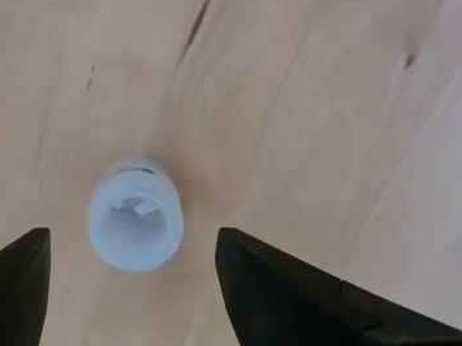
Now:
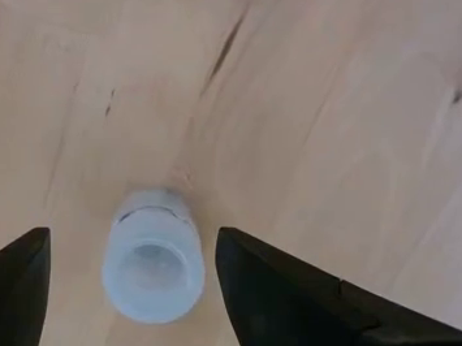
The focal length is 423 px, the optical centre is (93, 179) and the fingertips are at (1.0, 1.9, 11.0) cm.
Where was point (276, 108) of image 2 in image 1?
[246, 77]
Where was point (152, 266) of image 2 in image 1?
[134, 218]
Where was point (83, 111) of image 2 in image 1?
[66, 86]
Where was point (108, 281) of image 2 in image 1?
[95, 237]
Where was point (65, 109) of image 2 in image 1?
[49, 86]
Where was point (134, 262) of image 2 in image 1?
[118, 216]
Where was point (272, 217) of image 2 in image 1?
[245, 179]
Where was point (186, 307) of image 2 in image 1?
[169, 254]
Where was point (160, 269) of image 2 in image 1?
[142, 220]
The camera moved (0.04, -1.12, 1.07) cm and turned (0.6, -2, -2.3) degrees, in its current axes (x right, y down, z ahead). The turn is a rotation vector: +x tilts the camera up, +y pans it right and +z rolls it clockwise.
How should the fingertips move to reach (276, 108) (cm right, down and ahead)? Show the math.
Match in image 1: (246, 77)
Lens distortion: small
Without the rotation = (246, 77) rotated by (-0.6, 2, 2.3) degrees = (266, 87)
Disparity in y = 87 - 108 = -21 px
Pixels from centre = 87 - 179 = -92 px
Depth = (focal length × move down - pixels from centre × move ahead) / disparity = (423 × (-1.12) - (-92) × 1.07) / (-21) = (-473.76 - (-98.44)) / (-21) = -375.32 / (-21) = 17.9 cm
Right of the camera = (x - centre x) × depth / focal length = (276 - 93) × 17.9 / 423 = 7.7 cm
Down from the camera = (y - centre y) × depth / focal length = (108 - 179) × 17.9 / 423 = -3.0 cm
From the fingertips = (right, down, depth) - fingertips = (7.7, -3.0, 17.9) - (1.0, 1.9, 11.0) = (6.7, -4.9, 6.9) cm
Between the fingers? no
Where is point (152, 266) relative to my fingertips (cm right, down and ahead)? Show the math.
Match in image 1: (134, 218)
Lens distortion: small
Without the rotation = (134, 218) rotated by (-0.6, 2, 2.3) degrees = (147, 225)
Disparity in y = 225 - 266 = -41 px
Pixels from centre = 225 - 179 = 46 px
Depth = (focal length × move down - pixels from centre × move ahead) / disparity = (423 × (-1.12) - 46 × 1.07) / (-41) = (-473.76 - 49.22) / (-41) = -522.98 / (-41) = 12.8 cm
Right of the camera = (x - centre x) × depth / focal length = (152 - 93) × 12.8 / 423 = 1.8 cm
Down from the camera = (y - centre y) × depth / focal length = (266 - 179) × 12.8 / 423 = 2.6 cm
From the fingertips = (right, down, depth) - fingertips = (1.8, 2.6, 12.8) - (1.0, 1.9, 11.0) = (0.8, 0.7, 1.8) cm
Between the fingers? maybe
